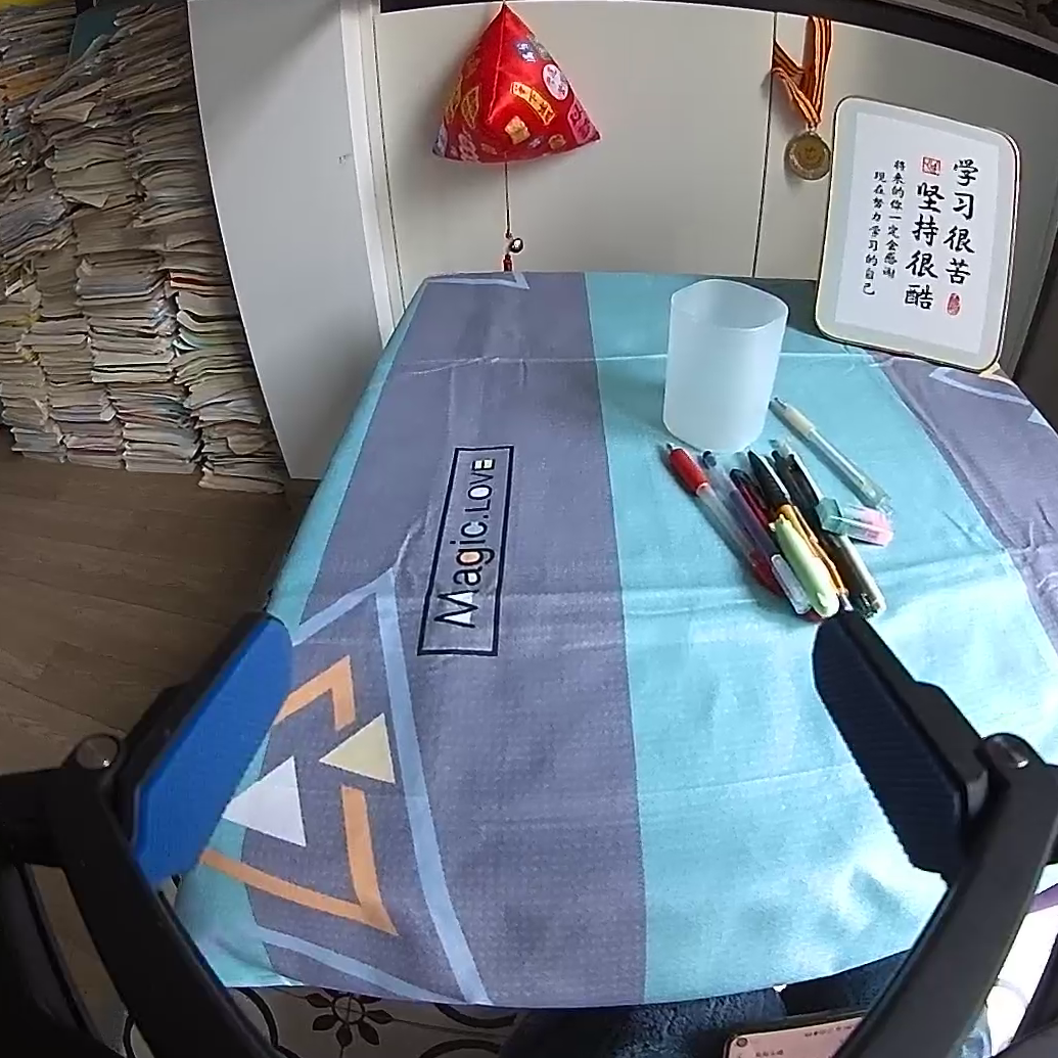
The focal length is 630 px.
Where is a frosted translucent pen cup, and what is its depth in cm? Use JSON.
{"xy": [725, 335], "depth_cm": 36.2}
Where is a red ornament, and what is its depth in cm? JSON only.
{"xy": [509, 105], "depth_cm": 60.9}
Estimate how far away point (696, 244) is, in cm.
84.8
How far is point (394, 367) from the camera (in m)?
0.51
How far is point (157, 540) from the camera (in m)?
1.05
